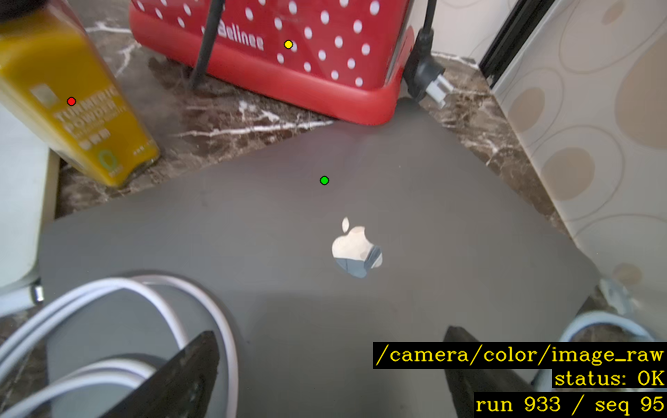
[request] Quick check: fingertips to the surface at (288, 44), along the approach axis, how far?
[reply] 156 mm
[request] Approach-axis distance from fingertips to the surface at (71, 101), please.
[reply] 65 mm
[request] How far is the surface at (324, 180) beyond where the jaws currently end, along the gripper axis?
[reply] 105 mm
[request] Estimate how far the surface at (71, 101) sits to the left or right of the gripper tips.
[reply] 133 mm to the left
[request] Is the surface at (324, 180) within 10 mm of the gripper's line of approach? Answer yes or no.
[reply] No
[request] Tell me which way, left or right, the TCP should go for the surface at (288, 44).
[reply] Left
